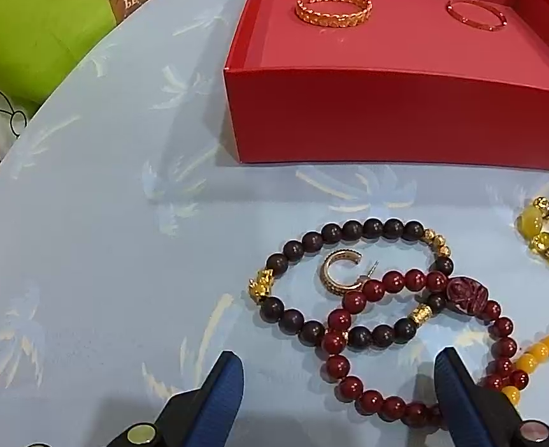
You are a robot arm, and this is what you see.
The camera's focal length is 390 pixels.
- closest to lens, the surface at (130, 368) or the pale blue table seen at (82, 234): The surface at (130, 368)
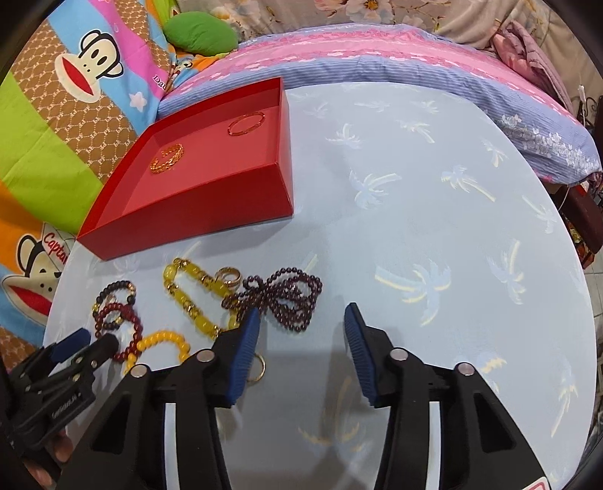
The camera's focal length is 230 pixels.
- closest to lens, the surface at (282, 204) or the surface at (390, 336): The surface at (390, 336)
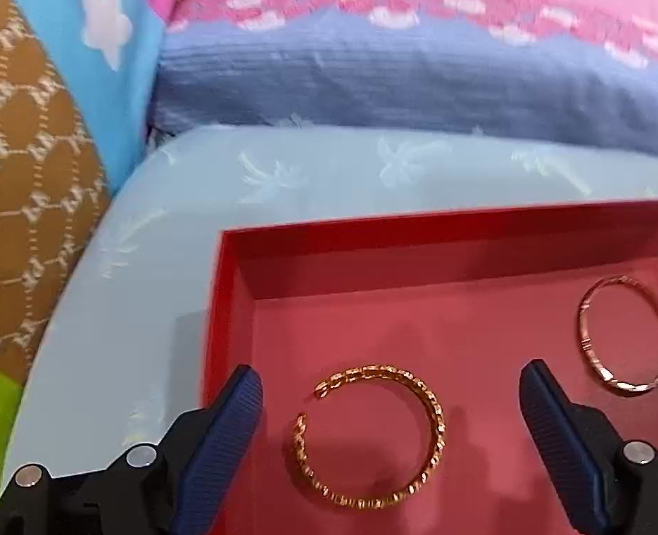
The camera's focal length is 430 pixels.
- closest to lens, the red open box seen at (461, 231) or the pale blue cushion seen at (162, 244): The red open box
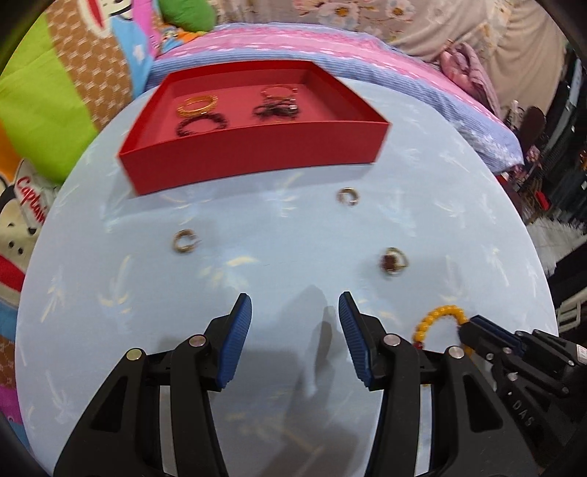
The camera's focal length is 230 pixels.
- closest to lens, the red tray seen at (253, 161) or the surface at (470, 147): The red tray seen at (253, 161)
